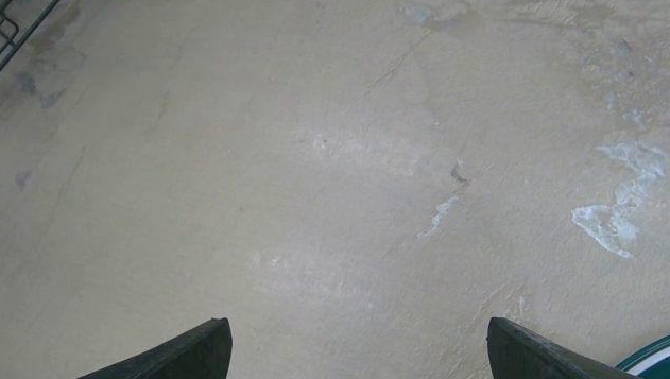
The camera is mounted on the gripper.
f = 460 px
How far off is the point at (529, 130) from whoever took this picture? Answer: Maybe 0.247 m.
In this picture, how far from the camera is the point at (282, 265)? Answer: The camera is 0.273 m from the point at (282, 265).
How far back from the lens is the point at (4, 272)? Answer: About 0.356 m from the camera.
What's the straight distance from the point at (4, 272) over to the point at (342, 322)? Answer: The distance is about 0.275 m.
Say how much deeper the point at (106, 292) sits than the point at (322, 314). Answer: 0.060 m, approximately.
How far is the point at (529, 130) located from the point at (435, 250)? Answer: Around 0.083 m, point to point.
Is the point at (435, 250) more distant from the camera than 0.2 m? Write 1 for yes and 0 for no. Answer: 1
